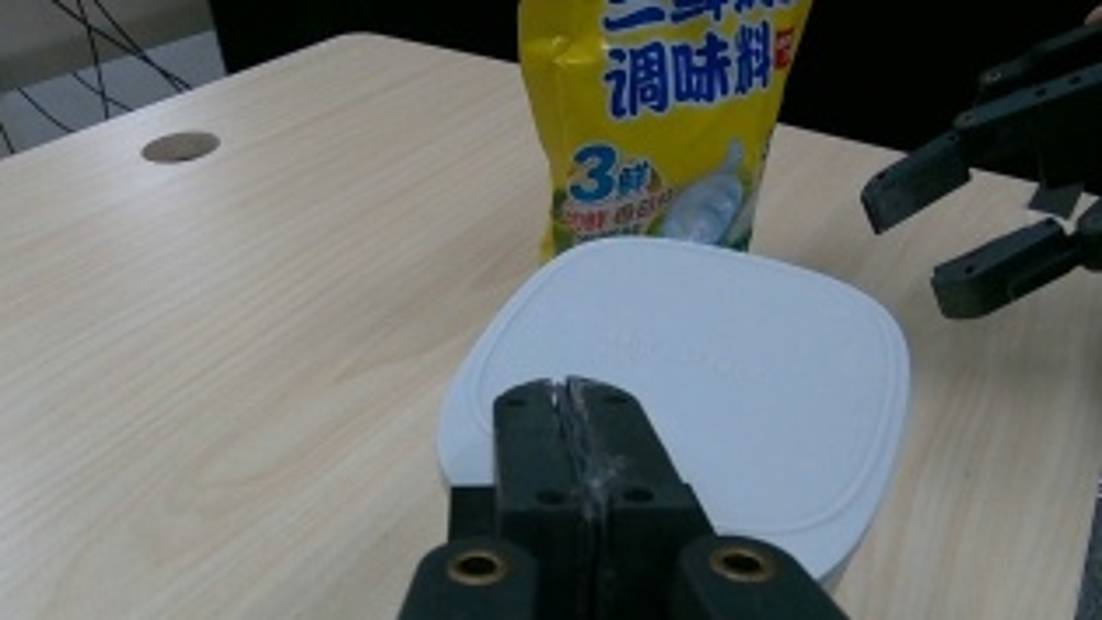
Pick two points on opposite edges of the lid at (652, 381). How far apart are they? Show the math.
Physical span ≈ 7.3 cm
Opposite edges: (481, 339), (898, 443)
Apparent span = √((898 - 481)² + (443 - 339)²) = 430 px
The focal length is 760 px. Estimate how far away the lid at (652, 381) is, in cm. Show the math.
Distance from the camera = focal length × physical span / apparent span = 760 × 7.3 / 430 = 12.9 cm
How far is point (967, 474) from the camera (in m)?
0.276
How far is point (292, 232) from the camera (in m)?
0.414
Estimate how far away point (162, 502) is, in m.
0.268
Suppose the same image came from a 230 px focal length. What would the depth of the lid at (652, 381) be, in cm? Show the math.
Distance from the camera = focal length × physical span / apparent span = 230 × 7.3 / 430 = 3.9 cm
